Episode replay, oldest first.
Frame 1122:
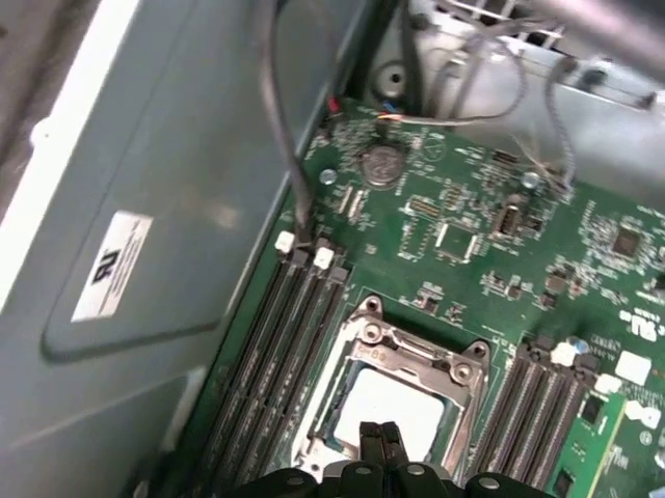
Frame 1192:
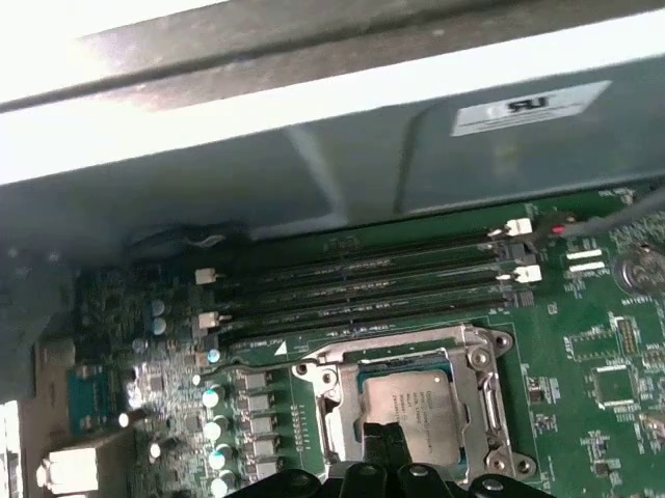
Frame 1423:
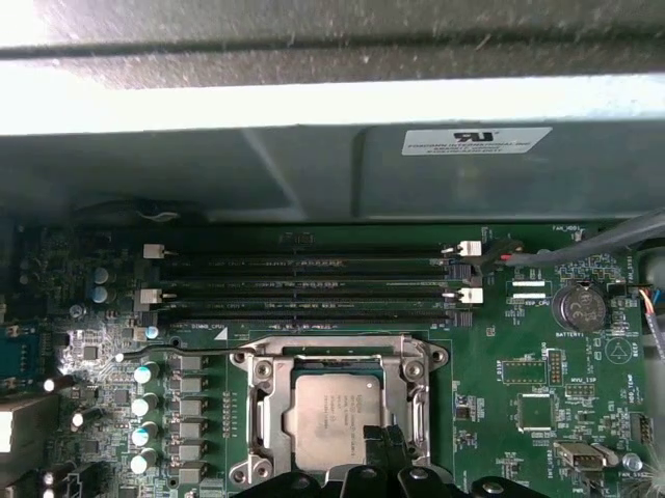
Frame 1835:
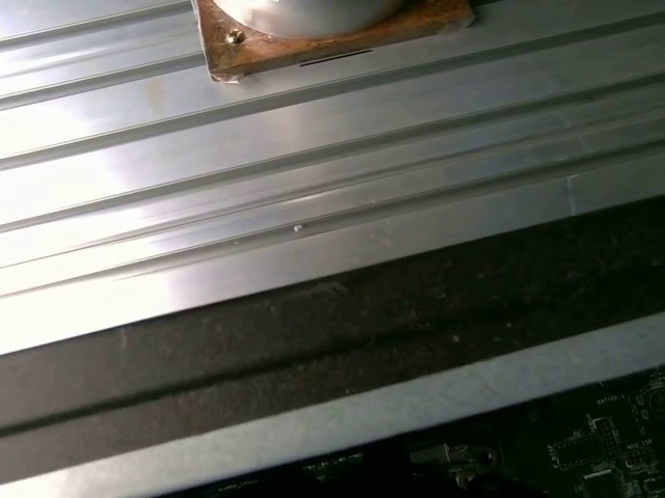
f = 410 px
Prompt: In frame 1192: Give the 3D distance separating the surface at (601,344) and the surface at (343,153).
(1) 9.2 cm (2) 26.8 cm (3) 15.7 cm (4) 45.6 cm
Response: (3)

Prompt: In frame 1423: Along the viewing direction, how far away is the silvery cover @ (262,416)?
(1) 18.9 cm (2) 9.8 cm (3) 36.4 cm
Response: (1)

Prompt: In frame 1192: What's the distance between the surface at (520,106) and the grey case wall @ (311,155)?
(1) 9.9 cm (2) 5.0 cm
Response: (2)

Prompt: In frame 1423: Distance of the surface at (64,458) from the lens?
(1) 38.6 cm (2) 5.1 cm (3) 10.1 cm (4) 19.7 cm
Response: (4)

